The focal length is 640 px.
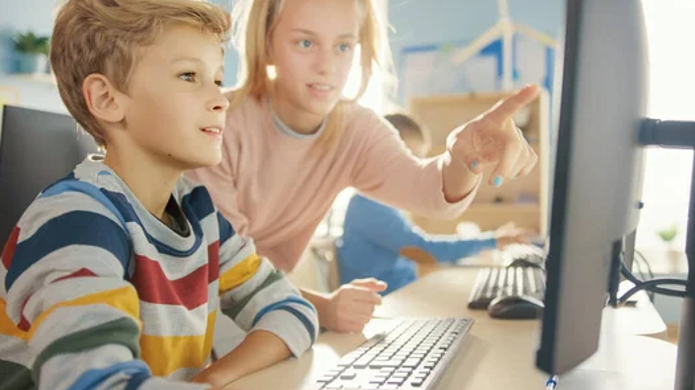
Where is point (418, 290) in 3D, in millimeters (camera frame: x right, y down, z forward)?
(153, 204, 1374)

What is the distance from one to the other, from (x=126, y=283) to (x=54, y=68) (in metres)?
0.37

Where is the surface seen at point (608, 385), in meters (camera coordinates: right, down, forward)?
(0.26, 0.19, 0.64)

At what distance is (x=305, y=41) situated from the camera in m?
1.09

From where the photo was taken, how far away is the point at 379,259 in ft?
7.84

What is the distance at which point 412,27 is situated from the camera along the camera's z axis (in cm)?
445

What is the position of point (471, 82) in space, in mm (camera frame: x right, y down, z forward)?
(818, -740, 4202)

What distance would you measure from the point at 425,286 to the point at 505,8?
3.22 metres

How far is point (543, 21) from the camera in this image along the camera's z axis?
13.5ft

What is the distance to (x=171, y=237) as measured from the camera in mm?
728

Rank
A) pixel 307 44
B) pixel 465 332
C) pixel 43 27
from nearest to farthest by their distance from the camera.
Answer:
pixel 465 332, pixel 307 44, pixel 43 27

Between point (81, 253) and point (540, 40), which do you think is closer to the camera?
point (81, 253)

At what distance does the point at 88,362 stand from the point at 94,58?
16.5 inches

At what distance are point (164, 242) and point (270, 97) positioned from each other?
525 mm

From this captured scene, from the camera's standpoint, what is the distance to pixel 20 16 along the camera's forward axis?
3.60m

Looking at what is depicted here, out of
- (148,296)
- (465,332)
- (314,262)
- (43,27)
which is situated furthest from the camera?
(43,27)

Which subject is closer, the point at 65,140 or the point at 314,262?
the point at 65,140

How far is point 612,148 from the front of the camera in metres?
0.44

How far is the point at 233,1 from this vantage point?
1.21 metres

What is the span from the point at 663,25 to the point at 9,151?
284 centimetres

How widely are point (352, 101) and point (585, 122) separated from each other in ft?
2.93

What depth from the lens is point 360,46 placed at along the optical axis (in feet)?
4.13

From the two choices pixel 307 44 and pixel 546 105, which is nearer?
pixel 307 44
